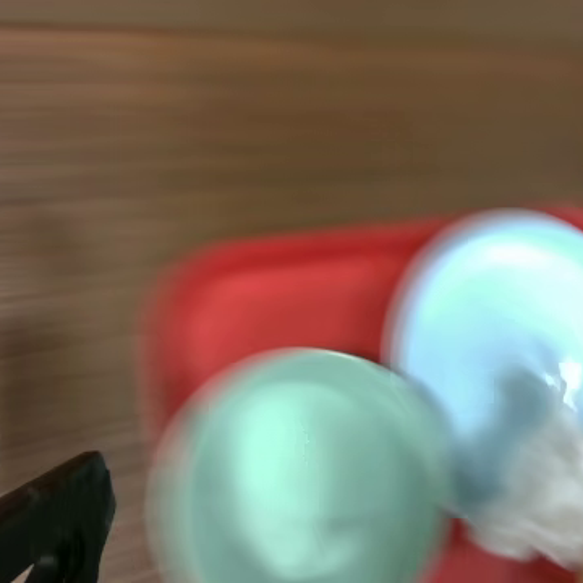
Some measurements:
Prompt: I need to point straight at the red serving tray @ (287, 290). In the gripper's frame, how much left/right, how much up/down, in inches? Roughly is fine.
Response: left: 2 inches, down: 2 inches

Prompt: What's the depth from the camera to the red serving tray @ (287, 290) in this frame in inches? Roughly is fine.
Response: 11 inches

